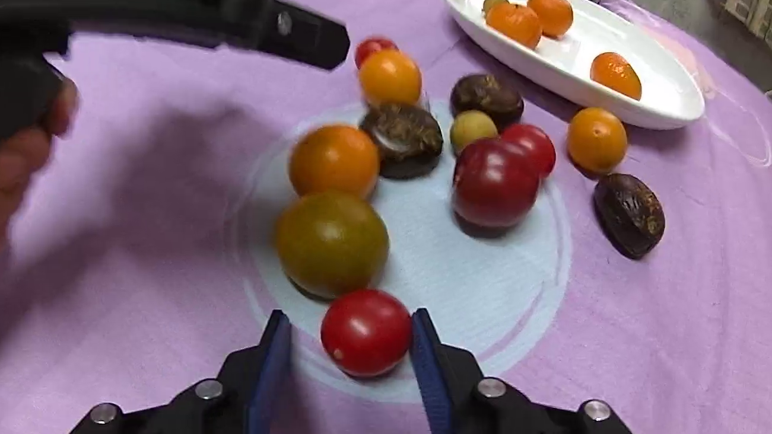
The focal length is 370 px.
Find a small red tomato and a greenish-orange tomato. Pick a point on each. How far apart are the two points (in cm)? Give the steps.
Small red tomato: pixel (366, 331), depth ≈ 10.5 cm
Greenish-orange tomato: pixel (332, 244), depth ≈ 11.5 cm
Offset in the image plane ≈ 2.8 cm
Depth offset = 11.5 - 10.5 = 1.0 cm
Total distance = √(offset in the image plane² + depth offset²) = √(2.8² + 1.0²) = 3.0 cm
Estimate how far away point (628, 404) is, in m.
0.102
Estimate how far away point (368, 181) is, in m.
0.145
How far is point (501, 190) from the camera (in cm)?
13.1
